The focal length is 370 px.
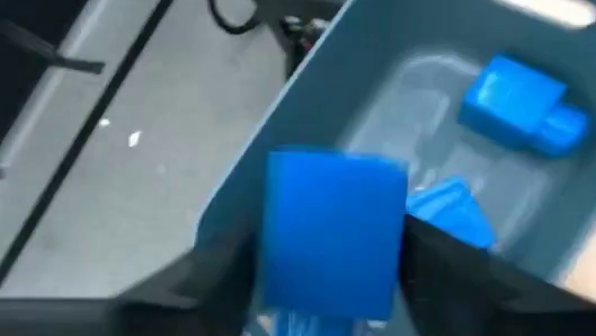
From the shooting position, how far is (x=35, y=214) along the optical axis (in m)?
1.312

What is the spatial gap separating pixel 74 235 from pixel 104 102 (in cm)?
49.2

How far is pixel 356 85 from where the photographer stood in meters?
0.227

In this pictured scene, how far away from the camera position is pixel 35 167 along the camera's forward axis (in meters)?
1.374

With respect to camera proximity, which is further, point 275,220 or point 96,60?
point 96,60

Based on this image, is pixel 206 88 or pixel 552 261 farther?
pixel 206 88

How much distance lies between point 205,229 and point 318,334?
0.095 meters

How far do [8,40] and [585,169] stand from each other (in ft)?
5.639

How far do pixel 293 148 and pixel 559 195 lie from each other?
0.140 metres

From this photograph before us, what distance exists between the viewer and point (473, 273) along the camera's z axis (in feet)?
0.221

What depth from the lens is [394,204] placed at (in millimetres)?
89

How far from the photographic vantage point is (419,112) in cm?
23.5

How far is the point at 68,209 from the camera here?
127.2 cm

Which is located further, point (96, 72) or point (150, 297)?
point (96, 72)

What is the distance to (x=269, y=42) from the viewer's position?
119.8 centimetres

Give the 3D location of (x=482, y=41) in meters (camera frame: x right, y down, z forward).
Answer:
(0.107, -0.073, 0.211)

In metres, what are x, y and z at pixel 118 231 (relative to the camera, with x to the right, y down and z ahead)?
(-0.592, 0.210, 1.189)

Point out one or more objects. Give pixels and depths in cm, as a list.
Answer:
- blue block [334,238]: 9.0 cm
